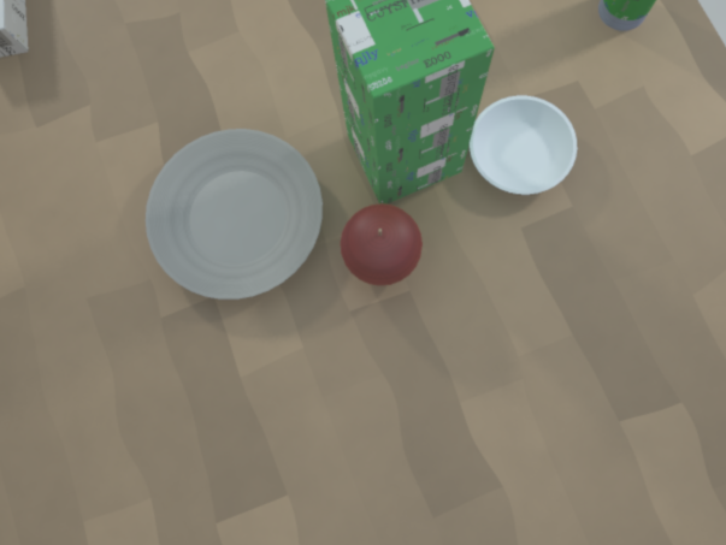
> Distance of the spot at pixel (230,280) from the lens?
52.2cm
> From where this photo was taken, how far away is the spot at pixel (443,164)?
50.8cm
> What depth would a depth sensor at the camera report for the box near (408,80)?
36.1cm
> Farther one, the spot at pixel (497,292) or the spot at pixel (403,31)?
the spot at pixel (497,292)
> How far is the box near (408,80) to the bowl near (523,144)?
21.5cm
